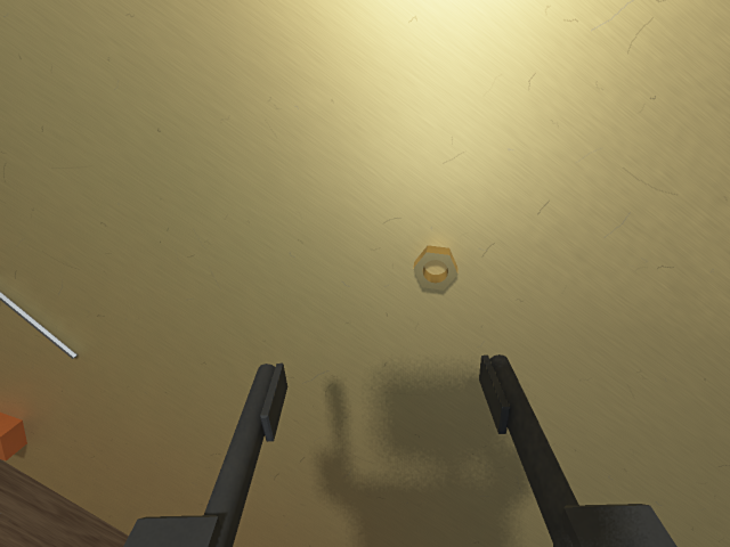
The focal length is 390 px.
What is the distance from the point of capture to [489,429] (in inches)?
9.48

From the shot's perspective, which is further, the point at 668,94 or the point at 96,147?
the point at 96,147

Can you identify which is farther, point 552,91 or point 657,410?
point 657,410

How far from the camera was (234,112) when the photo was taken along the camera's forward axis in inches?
7.57

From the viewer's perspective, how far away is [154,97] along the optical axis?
7.75 inches

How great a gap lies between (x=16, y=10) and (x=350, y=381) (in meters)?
0.260

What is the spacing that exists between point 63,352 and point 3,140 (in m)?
0.148

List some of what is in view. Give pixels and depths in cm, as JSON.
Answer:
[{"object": "nut", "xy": [431, 278], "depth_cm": 20.2}]

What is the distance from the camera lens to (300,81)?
181 millimetres

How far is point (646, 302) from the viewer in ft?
0.628

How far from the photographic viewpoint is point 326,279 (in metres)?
0.220

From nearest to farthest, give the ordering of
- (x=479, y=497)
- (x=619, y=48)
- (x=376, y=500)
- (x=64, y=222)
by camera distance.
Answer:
1. (x=619, y=48)
2. (x=64, y=222)
3. (x=479, y=497)
4. (x=376, y=500)

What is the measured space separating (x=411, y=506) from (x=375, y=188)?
0.752 ft

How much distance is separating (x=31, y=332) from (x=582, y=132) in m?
0.368

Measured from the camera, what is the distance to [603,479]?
9.44 inches

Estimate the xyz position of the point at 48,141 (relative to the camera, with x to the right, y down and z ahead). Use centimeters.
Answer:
(-17.6, -7.3, 21.8)

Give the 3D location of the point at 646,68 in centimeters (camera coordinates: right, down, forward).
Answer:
(11.1, -8.0, 15.4)

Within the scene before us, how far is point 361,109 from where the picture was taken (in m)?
0.181
